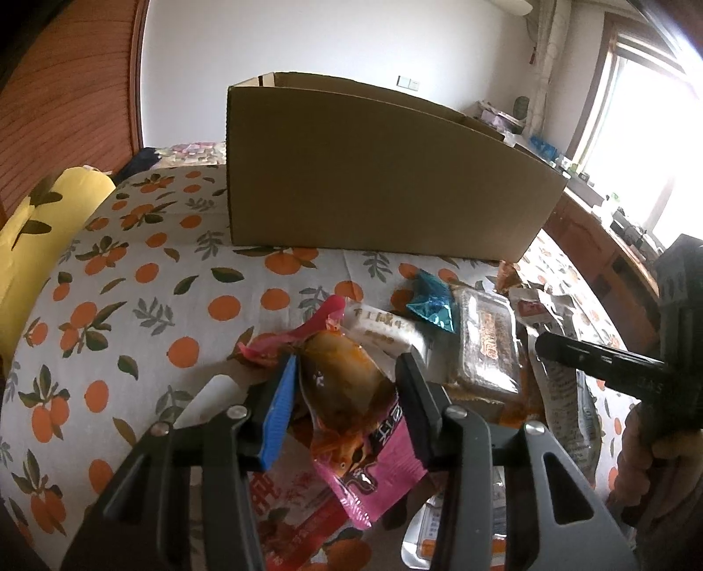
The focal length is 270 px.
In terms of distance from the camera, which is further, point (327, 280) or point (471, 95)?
point (471, 95)

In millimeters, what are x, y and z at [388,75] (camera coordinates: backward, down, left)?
(-1416, -1501, -270)

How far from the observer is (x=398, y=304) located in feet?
0.630

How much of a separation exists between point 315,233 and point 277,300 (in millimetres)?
62

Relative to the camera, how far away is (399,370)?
0.113 m

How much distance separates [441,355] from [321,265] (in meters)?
0.107

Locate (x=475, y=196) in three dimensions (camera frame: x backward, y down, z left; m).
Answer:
(-0.192, -0.077, -0.102)

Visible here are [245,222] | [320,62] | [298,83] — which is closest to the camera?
[245,222]

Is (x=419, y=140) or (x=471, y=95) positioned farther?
(x=471, y=95)

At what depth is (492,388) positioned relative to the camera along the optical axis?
0.133 meters

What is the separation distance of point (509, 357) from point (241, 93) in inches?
9.01

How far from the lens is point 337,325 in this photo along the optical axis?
151 mm

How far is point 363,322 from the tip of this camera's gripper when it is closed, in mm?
32

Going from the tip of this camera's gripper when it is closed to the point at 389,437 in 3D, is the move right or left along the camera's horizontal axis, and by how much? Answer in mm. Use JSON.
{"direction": "right", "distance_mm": 18}

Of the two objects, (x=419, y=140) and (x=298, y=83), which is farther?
(x=298, y=83)

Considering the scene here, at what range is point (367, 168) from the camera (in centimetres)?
16.4

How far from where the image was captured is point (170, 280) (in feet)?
0.529

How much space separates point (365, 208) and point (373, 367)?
121mm

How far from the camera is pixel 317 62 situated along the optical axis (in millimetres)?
1283

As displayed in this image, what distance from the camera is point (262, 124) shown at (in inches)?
5.09

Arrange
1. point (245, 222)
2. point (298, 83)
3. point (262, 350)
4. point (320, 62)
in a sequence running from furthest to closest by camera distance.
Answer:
point (320, 62), point (298, 83), point (245, 222), point (262, 350)

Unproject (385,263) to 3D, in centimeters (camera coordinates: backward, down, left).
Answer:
(-22.0, -2.3, -2.9)

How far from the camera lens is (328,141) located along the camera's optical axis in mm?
145

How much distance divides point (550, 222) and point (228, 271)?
1.604m

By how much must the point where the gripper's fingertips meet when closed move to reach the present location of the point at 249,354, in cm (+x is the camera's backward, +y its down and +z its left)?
(-1.0, 0.0, 5.6)

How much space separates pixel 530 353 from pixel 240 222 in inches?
9.09

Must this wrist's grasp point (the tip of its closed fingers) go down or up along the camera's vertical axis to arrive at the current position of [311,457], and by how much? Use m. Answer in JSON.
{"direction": "down", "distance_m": 0.035}
